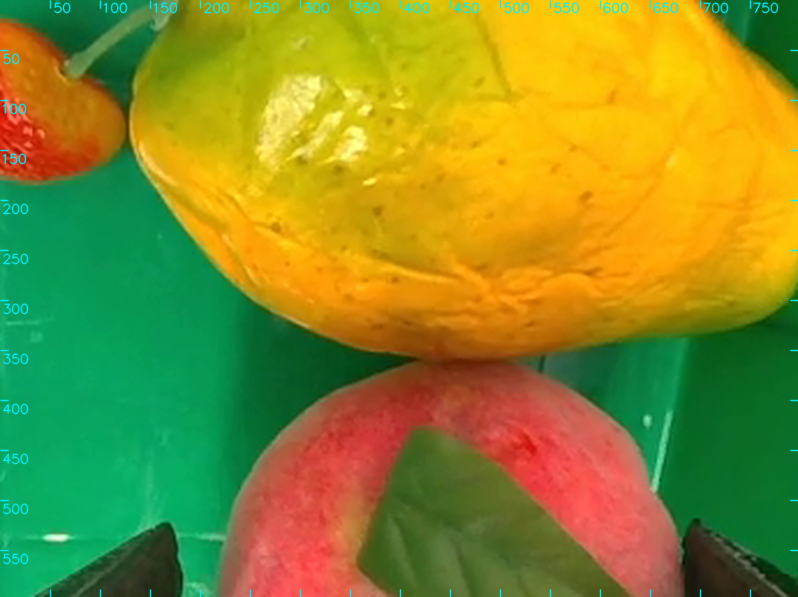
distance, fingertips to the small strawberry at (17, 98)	9.3 cm.
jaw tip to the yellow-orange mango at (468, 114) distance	7.2 cm.
